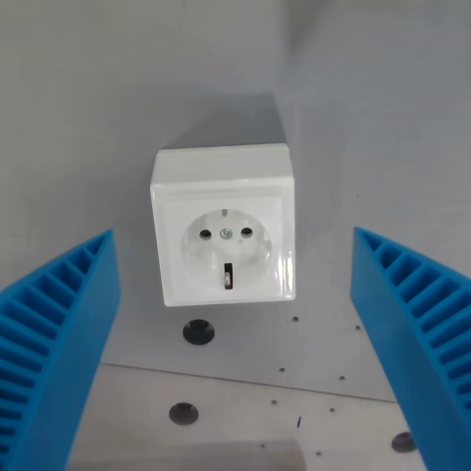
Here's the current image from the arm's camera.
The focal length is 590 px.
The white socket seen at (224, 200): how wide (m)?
I'd put it at 0.060 meters.
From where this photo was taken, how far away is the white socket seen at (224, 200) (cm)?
Its depth is about 25.1 centimeters.
